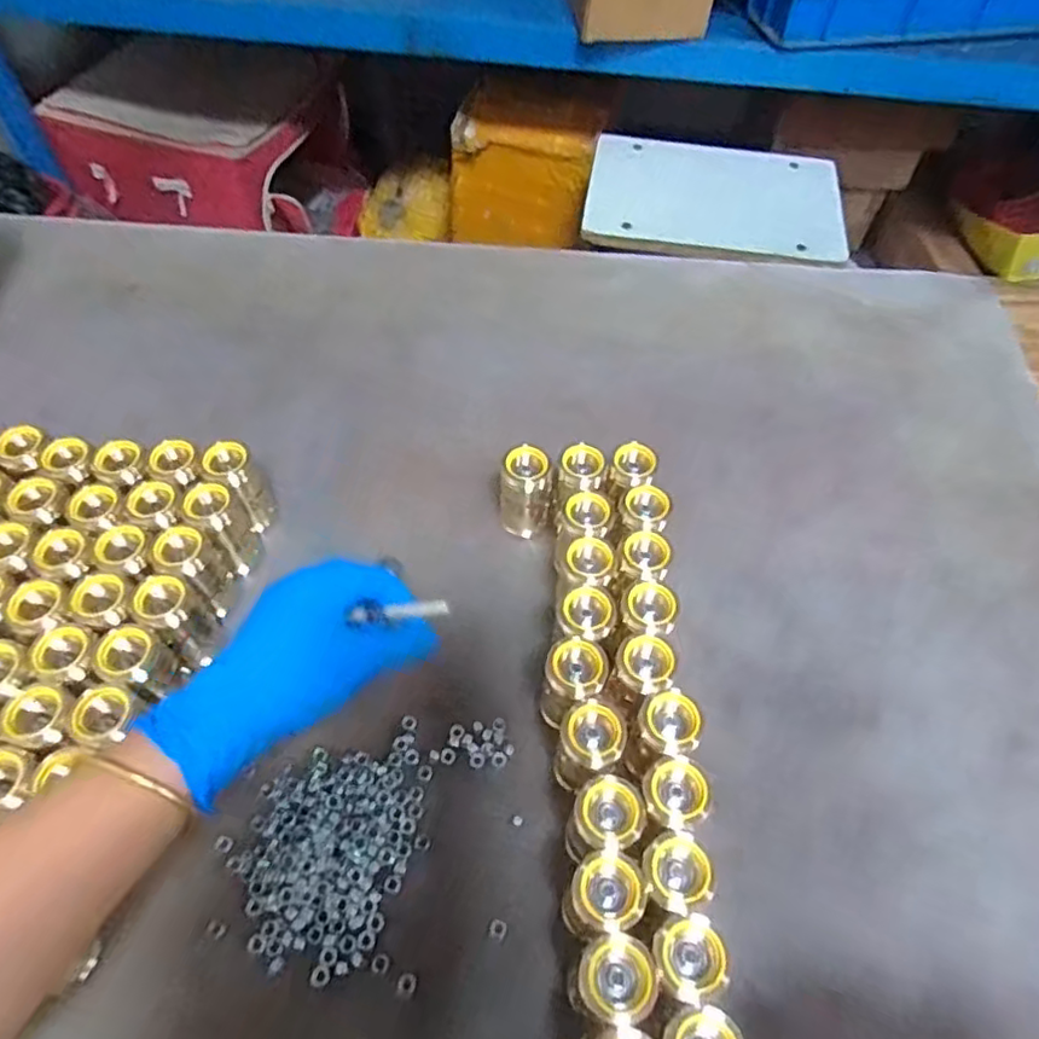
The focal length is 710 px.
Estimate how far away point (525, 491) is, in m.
0.448
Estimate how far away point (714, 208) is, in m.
0.954
